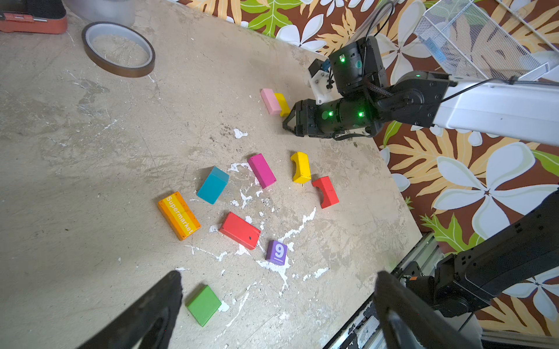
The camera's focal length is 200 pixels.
point column 131, row 291 distance from viewpoint:
22cm
closer one (the yellow arch at column 300, row 167, the red brick at column 240, row 230):
the red brick
the red arch at column 325, row 192 observed depth:
42cm
point column 273, row 223 depth from viewpoint:
36cm
point column 110, row 43 farther than point column 425, row 79 by:
7cm
distance the red arch at column 325, row 192 to the red brick at column 240, row 230:
21cm
